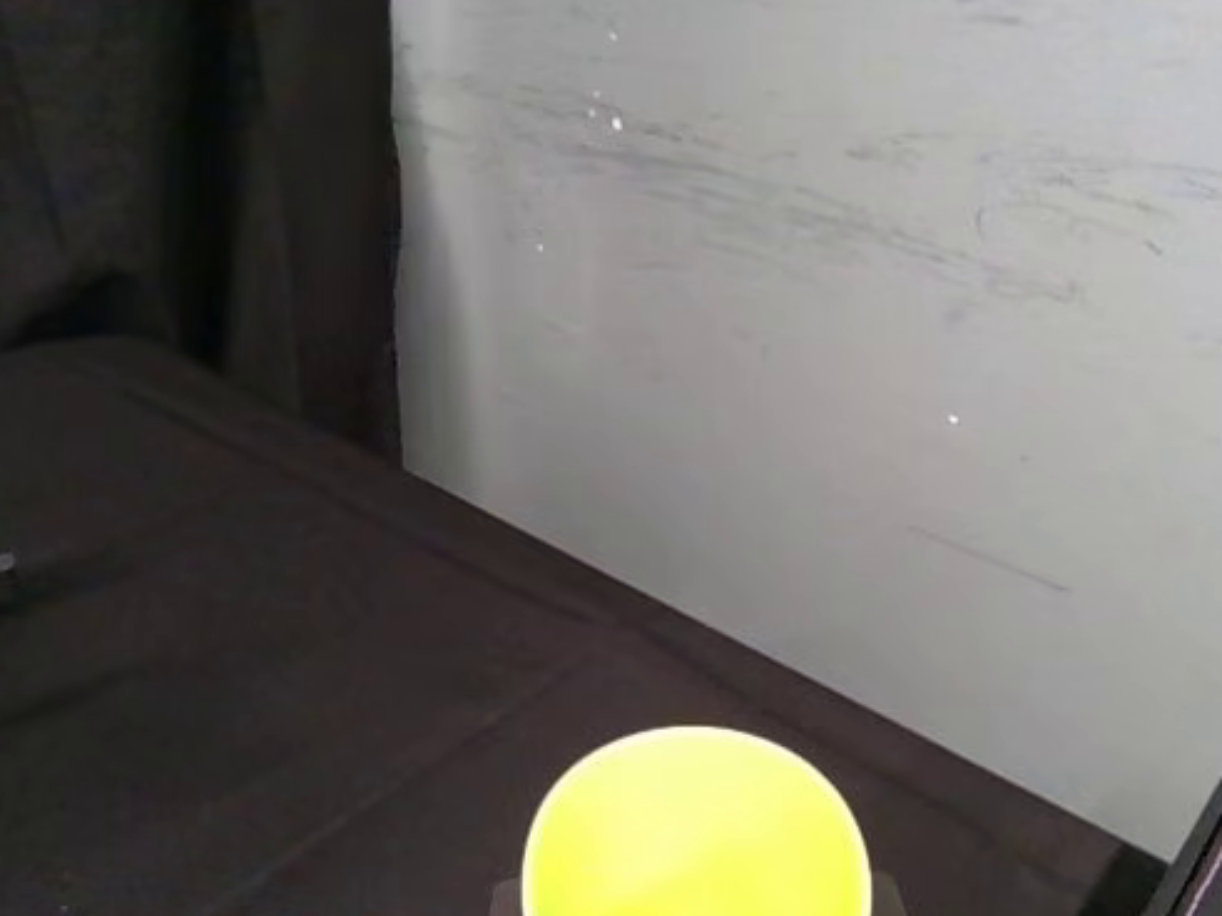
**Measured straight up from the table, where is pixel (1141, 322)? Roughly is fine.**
approx. 13 cm

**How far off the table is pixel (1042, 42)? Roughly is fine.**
approx. 26 cm

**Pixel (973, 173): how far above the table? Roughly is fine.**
approx. 19 cm

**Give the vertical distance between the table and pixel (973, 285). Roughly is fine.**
approx. 13 cm

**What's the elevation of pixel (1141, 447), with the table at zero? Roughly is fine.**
approx. 6 cm

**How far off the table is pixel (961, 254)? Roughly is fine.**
approx. 14 cm

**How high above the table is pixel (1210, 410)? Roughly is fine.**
approx. 10 cm

